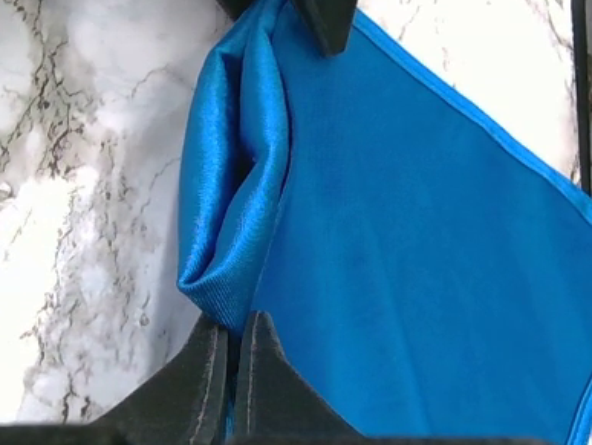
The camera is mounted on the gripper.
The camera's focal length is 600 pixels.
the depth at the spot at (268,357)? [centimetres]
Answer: About 10.7 cm.
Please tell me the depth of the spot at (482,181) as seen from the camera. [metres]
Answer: About 0.293 m.
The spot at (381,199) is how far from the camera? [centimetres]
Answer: About 26.6 cm.
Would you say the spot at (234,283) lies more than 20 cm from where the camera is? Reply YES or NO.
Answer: NO.
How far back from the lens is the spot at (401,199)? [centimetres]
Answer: About 27.1 cm.
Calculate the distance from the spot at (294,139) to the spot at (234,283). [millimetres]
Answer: About 129 mm.
